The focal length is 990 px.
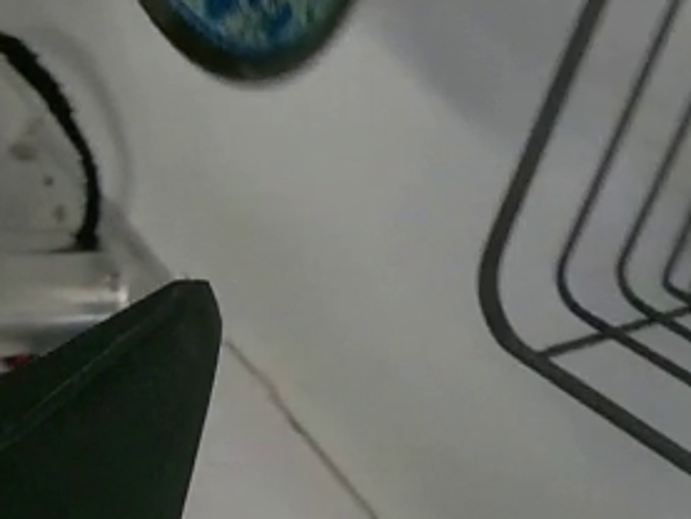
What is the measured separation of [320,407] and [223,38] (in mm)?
268

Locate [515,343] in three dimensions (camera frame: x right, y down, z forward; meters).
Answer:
(0.049, 0.024, 0.284)

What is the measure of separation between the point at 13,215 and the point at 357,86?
25.0 cm

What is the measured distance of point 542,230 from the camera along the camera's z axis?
388 mm

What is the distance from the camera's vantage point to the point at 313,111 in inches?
18.39

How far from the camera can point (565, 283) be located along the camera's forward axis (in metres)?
0.38

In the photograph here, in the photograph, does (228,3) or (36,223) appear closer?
(228,3)

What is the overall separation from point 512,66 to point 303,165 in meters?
0.12

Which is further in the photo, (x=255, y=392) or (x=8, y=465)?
(x=255, y=392)

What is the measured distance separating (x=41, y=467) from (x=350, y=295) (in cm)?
35.2

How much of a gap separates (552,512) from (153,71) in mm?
313

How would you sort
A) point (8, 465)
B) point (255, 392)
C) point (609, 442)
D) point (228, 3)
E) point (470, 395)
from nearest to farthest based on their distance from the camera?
point (8, 465)
point (228, 3)
point (609, 442)
point (470, 395)
point (255, 392)

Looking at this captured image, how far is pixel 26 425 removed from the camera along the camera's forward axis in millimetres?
99

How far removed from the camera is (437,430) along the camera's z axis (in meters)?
0.42

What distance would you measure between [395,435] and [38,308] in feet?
0.63

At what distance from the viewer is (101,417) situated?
0.11 m

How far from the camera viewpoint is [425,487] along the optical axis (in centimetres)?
42.4

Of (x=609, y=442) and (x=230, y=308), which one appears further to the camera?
(x=230, y=308)

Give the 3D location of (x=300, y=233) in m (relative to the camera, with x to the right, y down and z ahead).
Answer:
(-0.020, -0.013, 0.471)

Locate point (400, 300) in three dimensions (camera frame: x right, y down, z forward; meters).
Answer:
(0.025, 0.018, 0.433)

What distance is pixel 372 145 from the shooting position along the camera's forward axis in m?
0.44

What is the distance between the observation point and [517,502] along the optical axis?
0.39 metres

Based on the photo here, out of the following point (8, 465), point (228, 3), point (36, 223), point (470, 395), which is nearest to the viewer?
point (8, 465)
